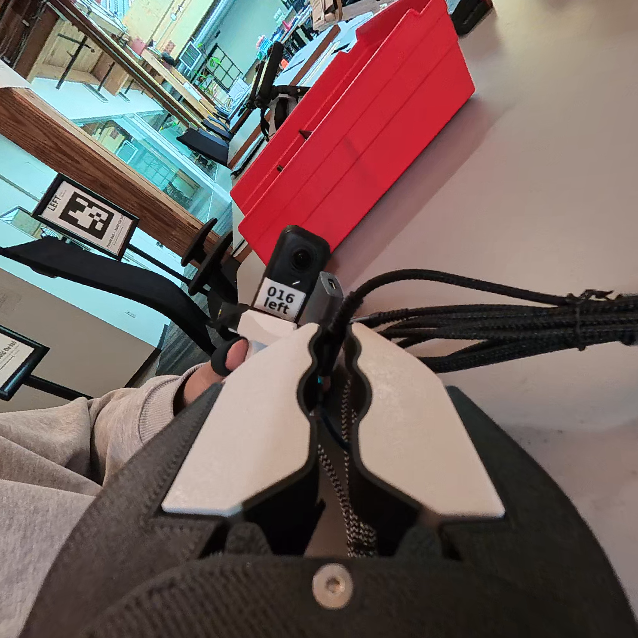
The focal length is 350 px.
Find the difference in distance from the camera, point [108, 22] versus the red bin @ [370, 121]. Answer in cm. Number only. 490
Please tell me whether point [602, 442] or the pale worktop @ [593, 157] is farther from the camera. pale worktop @ [593, 157]
If I'm looking through this camera, how far away is point [566, 506] (cm)? Number only. 6
Tell me the distance from the viewpoint to point [515, 379]. Answer in cm. Number only. 17
